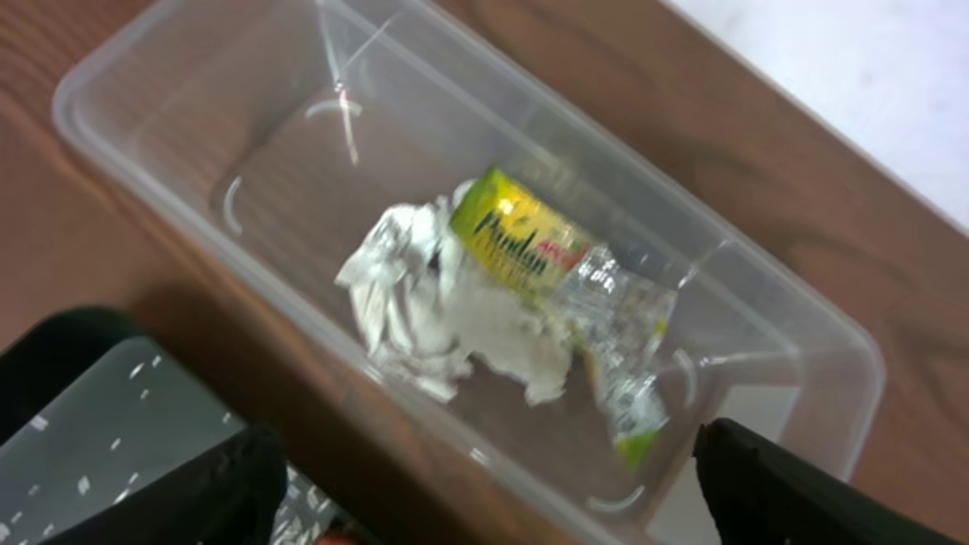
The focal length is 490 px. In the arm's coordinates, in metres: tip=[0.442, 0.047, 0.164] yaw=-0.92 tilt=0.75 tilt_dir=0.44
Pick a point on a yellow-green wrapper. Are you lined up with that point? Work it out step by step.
Yellow-green wrapper: at (554, 264)
Going straight down, the gripper lands at: (424, 423)
Gap right in the picture ≈ 0.059 m
Gap up in the picture ≈ 0.078 m
Picture right, in the arm's axes = (cos(yaw), sin(yaw)) = (cos(-0.92), sin(-0.92)) = (0.606, -0.796)
Picture up, in the arm's axes = (-sin(yaw), cos(yaw)) = (0.796, 0.606)
Move = gap right * picture right + gap up * picture up = 0.059 * (0.606, -0.796) + 0.078 * (0.796, 0.606) = (0.098, 0.000) m
New position = tip + move = (0.442, 0.047) + (0.098, 0.000) = (0.540, 0.047) m
Distance to move = sqrt(0.098^2 + 0.000^2) = 0.098 m
Lined up (within 0.02 m)? 0.098 >= 0.02, so no
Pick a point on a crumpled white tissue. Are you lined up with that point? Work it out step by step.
Crumpled white tissue: at (417, 311)
Going straight down, the gripper lands at: (424, 423)
Gap right in the picture ≈ -0.007 m
Gap up in the picture ≈ 0.055 m
Picture right, in the arm's axes = (cos(yaw), sin(yaw)) = (cos(-0.92), sin(-0.92)) = (0.606, -0.796)
Picture up, in the arm's axes = (-sin(yaw), cos(yaw)) = (0.796, 0.606)
Move = gap right * picture right + gap up * picture up = -0.007 * (0.606, -0.796) + 0.055 * (0.796, 0.606) = (0.040, 0.039) m
New position = tip + move = (0.442, 0.047) + (0.040, 0.039) = (0.482, 0.086) m
Distance to move = sqrt(0.040^2 + 0.039^2) = 0.056 m
Lined up (within 0.02 m)? 0.056 >= 0.02, so no
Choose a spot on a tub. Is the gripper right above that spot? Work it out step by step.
Tub: at (135, 76)
Going straight down, the gripper lands at: (424, 423)
Gap right in the picture ≈ -0.123 m
Gap up in the picture ≈ 0.130 m
Picture right, in the arm's axes = (cos(yaw), sin(yaw)) = (cos(-0.92), sin(-0.92)) = (0.606, -0.796)
Picture up, in the arm's axes = (-sin(yaw), cos(yaw)) = (0.796, 0.606)
Move = gap right * picture right + gap up * picture up = -0.123 * (0.606, -0.796) + 0.130 * (0.796, 0.606) = (0.029, 0.177) m
New position = tip + move = (0.442, 0.047) + (0.029, 0.177) = (0.471, 0.224) m
Distance to move = sqrt(0.029^2 + 0.177^2) = 0.179 m
Lined up (within 0.02 m)? 0.179 >= 0.02, so no
